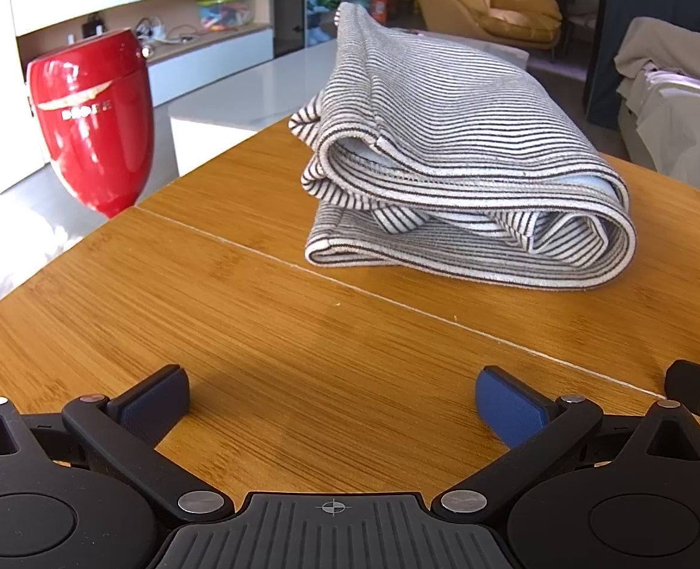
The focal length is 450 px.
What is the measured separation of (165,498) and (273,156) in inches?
10.75

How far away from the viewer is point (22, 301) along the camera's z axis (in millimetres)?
183

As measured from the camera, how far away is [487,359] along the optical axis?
0.17 metres

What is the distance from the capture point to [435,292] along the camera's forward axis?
0.655ft

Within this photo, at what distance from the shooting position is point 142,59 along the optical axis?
719 millimetres

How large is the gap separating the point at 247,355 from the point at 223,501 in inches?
4.23

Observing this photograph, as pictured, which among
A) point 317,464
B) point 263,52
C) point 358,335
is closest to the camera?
point 317,464

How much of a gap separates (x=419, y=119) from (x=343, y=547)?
182 mm

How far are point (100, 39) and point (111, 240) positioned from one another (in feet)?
2.24

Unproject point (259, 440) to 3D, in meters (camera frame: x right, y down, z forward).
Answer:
(-0.030, 0.052, 0.141)

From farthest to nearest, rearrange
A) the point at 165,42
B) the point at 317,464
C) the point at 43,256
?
the point at 165,42 > the point at 43,256 > the point at 317,464

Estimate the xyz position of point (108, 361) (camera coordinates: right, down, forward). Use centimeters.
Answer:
(-9.7, 3.2, 16.0)

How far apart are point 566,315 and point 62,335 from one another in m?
0.23

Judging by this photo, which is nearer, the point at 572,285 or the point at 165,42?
the point at 572,285

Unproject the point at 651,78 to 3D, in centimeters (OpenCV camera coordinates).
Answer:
(110.5, -72.6, 121.7)

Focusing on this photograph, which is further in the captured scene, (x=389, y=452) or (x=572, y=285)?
(x=572, y=285)

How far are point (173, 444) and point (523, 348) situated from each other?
13.9 centimetres

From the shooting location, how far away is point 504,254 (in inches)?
8.24

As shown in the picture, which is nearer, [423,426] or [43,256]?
[423,426]

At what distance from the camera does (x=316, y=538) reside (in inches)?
2.19

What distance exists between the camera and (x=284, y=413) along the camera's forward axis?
0.492 ft

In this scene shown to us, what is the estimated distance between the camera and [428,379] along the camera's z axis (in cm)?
16.3

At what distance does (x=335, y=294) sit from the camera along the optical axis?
19.7 cm
